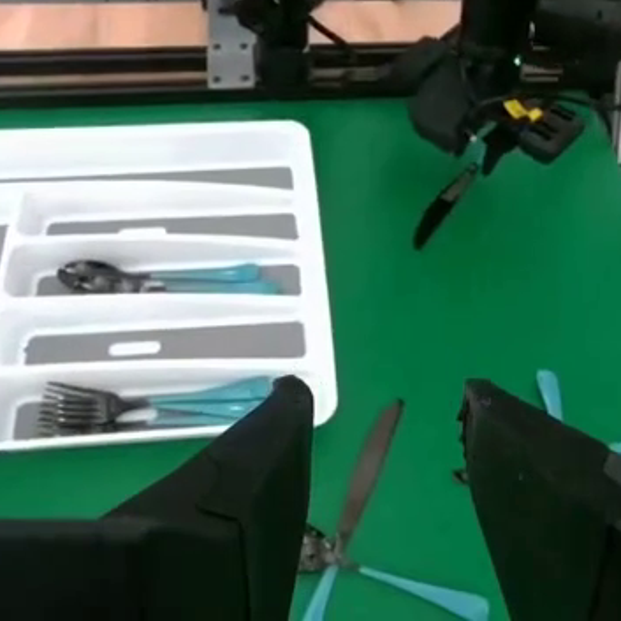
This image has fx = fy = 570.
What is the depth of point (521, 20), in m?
0.435
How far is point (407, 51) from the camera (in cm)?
65.0
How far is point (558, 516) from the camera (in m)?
0.071
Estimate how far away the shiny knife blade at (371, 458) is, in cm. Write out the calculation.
True size ≈ 12.2 cm
Edge pixels: (336, 548), (394, 403)
Apparent size = √((394 − 336)² + (548 − 403)²) = 156 px
Distance = focal length × true size / apparent size = 570 × 12.2 / 156 = 44.6 cm
